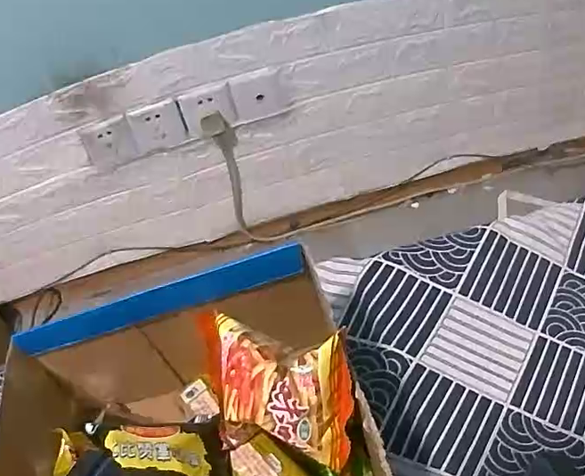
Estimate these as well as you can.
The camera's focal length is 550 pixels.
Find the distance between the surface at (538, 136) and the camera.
Approximately 102.7 cm
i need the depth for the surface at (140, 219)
Approximately 98.6 cm
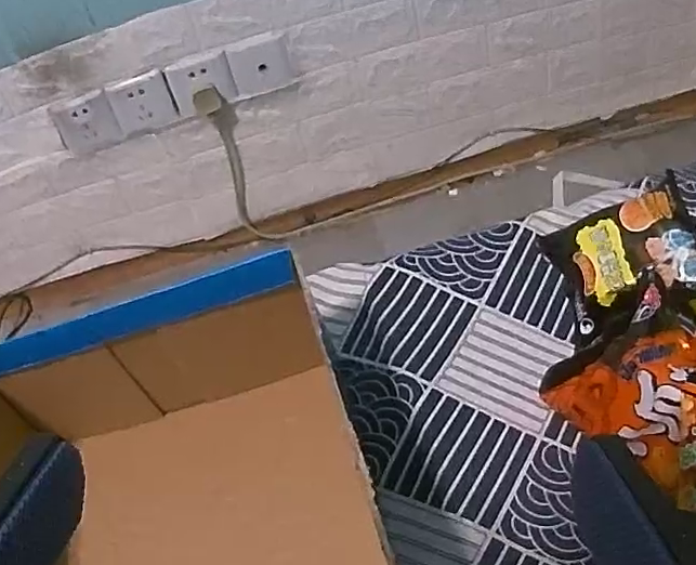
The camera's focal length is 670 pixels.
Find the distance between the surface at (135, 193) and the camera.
Approximately 96.1 cm
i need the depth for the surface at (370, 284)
Approximately 45.9 cm
